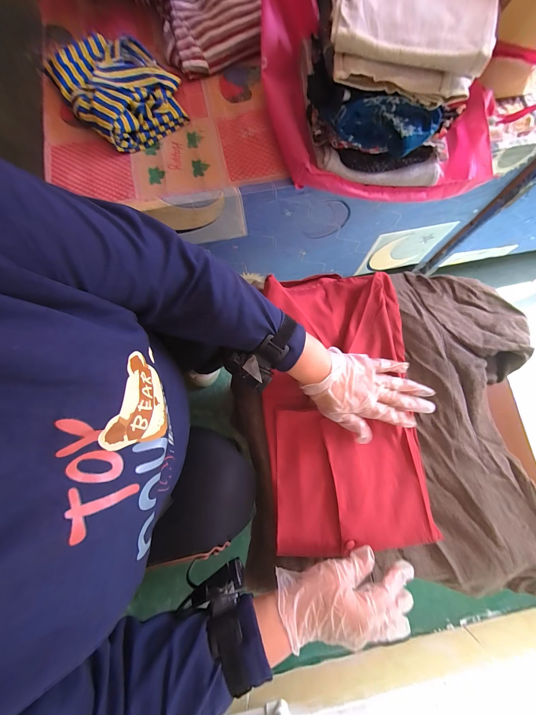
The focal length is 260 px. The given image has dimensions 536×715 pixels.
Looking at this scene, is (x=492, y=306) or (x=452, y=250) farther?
(x=452, y=250)

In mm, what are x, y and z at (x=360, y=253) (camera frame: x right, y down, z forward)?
(259, -294, 732)

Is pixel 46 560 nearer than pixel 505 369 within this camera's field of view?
Yes

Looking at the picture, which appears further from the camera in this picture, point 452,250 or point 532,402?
point 532,402

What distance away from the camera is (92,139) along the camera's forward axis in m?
0.474

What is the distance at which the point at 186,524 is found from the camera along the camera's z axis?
0.341m

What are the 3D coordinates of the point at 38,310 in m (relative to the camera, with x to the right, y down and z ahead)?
(-0.152, -0.031, 0.171)

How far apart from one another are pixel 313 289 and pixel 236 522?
1.433 feet

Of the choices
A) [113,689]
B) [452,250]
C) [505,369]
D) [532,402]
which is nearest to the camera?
[113,689]

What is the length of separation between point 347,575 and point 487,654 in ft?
2.199

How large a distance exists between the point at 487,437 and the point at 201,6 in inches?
38.73

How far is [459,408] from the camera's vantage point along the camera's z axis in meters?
0.438

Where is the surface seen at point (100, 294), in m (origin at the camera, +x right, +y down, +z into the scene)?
(-0.140, -0.053, 0.216)

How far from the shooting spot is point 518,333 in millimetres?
450

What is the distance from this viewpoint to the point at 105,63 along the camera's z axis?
476 mm

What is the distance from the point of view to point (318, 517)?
1.290 feet

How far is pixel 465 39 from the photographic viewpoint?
0.325 metres

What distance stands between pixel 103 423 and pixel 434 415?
48.0 cm

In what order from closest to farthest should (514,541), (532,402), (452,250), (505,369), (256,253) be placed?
(514,541) → (505,369) → (256,253) → (452,250) → (532,402)

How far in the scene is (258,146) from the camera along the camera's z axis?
19.27 inches

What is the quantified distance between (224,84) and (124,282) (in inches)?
22.45

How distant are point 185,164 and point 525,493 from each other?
2.662 feet

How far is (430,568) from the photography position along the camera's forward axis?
421 mm
